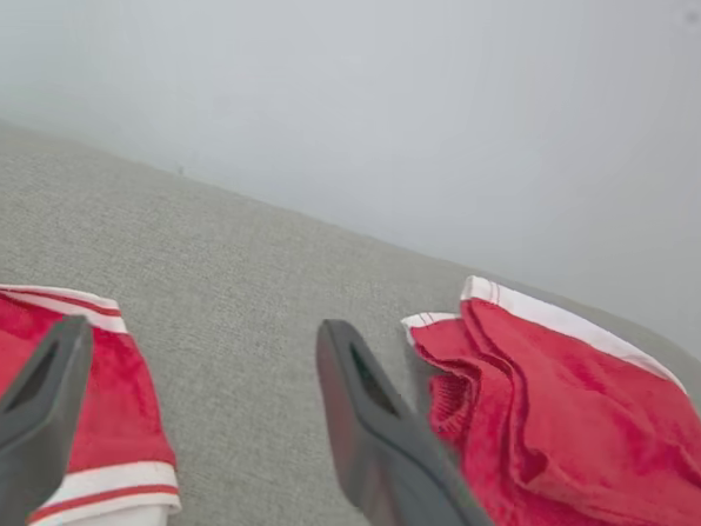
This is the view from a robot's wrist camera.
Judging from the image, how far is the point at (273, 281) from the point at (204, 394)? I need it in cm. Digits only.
11.1
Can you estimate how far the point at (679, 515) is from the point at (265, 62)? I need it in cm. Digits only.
50.7
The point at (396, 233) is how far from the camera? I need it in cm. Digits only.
69.1
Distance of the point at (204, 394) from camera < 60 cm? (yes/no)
Yes.
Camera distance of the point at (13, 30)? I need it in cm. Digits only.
58.2
